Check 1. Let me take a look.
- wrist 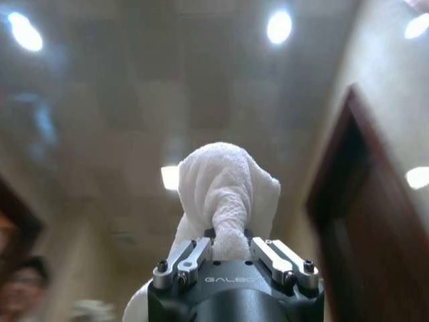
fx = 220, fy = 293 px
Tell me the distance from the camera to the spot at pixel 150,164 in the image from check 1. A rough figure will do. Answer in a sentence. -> Measured from the camera, the spot at pixel 150,164 in the image from check 1 is 61 in away.
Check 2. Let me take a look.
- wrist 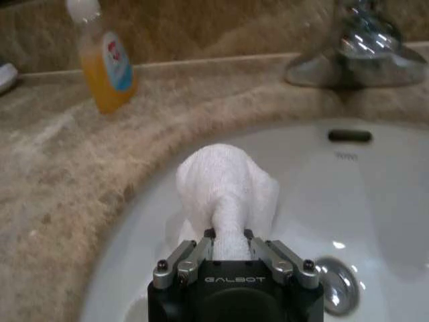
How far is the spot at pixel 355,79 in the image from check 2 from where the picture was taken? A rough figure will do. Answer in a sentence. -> The distance between the lens and the spot at pixel 355,79 in the image from check 2 is 9 in.
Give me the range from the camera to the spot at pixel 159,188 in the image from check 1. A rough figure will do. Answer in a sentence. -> The spot at pixel 159,188 in the image from check 1 appears at a camera distance of 67 in.
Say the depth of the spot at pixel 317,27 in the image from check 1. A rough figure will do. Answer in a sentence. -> The camera sees the spot at pixel 317,27 in the image from check 1 at a depth of 41 in.
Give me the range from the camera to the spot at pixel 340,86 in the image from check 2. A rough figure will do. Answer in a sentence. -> In camera coordinates, the spot at pixel 340,86 in the image from check 2 has a depth of 10 in.
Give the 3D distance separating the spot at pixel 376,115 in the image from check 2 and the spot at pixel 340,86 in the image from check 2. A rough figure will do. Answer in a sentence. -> Measured in 3D, the distance from the spot at pixel 376,115 in the image from check 2 to the spot at pixel 340,86 in the image from check 2 is 2 in.
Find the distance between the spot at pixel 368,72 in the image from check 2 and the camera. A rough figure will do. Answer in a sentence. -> From where the picture was taken, the spot at pixel 368,72 in the image from check 2 is about 9 in away.
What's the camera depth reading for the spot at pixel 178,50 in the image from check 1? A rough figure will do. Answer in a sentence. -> The spot at pixel 178,50 in the image from check 1 is at a depth of 43 in.
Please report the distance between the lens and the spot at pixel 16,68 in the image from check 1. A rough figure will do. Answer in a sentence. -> The spot at pixel 16,68 in the image from check 1 has a depth from the camera of 46 in.
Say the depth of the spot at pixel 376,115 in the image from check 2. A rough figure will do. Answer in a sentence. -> The spot at pixel 376,115 in the image from check 2 is at a depth of 9 in.
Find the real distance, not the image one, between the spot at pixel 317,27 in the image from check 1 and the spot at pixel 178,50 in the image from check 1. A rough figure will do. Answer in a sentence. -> The spot at pixel 317,27 in the image from check 1 and the spot at pixel 178,50 in the image from check 1 are 27 in apart.
